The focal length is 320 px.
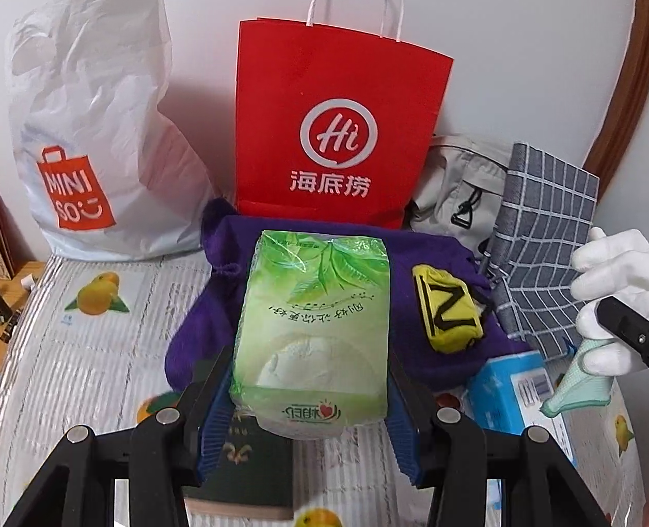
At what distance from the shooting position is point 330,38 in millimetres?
254

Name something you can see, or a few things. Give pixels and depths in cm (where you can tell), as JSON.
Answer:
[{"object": "purple garment", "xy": [405, 333], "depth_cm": 35.0}, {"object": "red paper bag", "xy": [338, 121], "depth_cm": 31.8}, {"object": "dark box", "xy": [244, 467], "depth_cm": 17.4}, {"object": "fruit-print tablecloth", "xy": [95, 359], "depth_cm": 25.3}, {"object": "white glove", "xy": [622, 297]}, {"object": "blue box", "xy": [513, 395], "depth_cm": 24.9}]

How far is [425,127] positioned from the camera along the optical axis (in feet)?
1.093

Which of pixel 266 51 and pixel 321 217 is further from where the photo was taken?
pixel 321 217

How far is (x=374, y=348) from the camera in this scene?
101 mm

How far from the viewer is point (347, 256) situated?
0.397ft

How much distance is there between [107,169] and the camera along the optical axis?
228 millimetres

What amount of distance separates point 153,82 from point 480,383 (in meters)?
0.422

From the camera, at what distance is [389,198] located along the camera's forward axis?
0.399 meters

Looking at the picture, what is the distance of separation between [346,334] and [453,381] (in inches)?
10.10

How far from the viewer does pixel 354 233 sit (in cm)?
41.4

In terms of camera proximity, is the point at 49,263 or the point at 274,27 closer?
the point at 274,27

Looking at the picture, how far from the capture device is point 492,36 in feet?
1.137

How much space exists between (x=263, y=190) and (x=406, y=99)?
0.201 m

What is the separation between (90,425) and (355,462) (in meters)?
0.251

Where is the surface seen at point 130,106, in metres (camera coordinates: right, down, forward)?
(-0.161, -0.136, 0.207)

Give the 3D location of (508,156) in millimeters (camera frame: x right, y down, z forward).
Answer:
(262, -153, 378)

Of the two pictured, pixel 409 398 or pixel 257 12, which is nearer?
pixel 409 398
